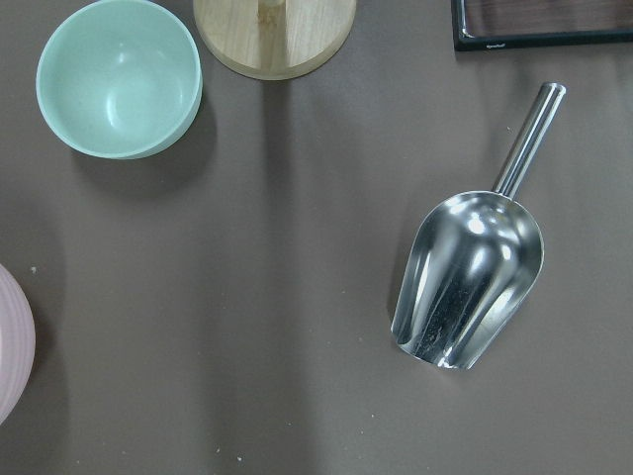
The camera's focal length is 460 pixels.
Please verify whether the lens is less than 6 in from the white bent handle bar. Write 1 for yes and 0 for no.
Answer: white bent handle bar not visible
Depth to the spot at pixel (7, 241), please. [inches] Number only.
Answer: 16.4
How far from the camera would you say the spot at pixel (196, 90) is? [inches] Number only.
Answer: 14.3
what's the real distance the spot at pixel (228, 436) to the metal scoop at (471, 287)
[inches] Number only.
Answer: 9.4
